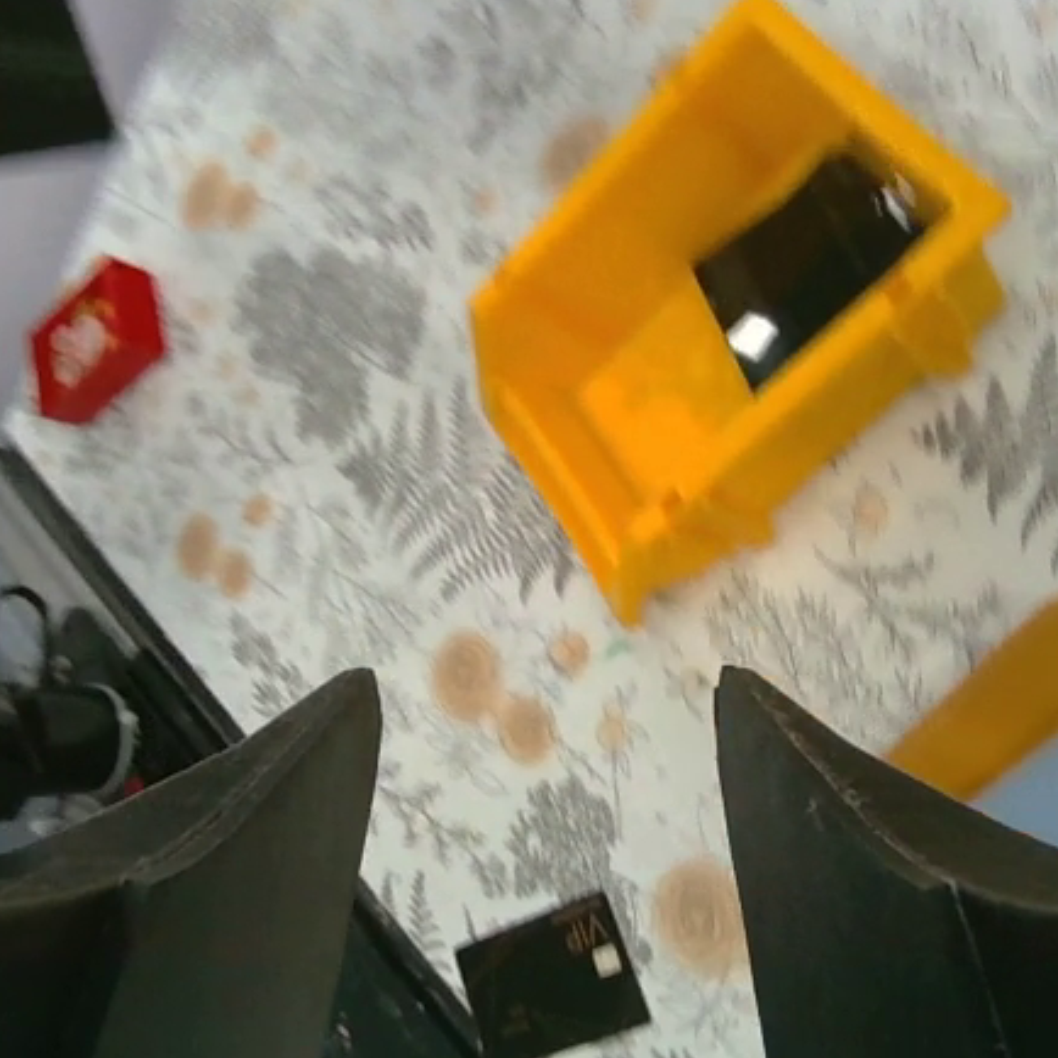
Prompt: Is the yellow bin at pixel (x=620, y=401) small enough across to fit a 320mm opening? True or false?
Response: true

Prompt: To grasp the card at pixel (x=549, y=983), what opening width is needed?
Response: 51mm

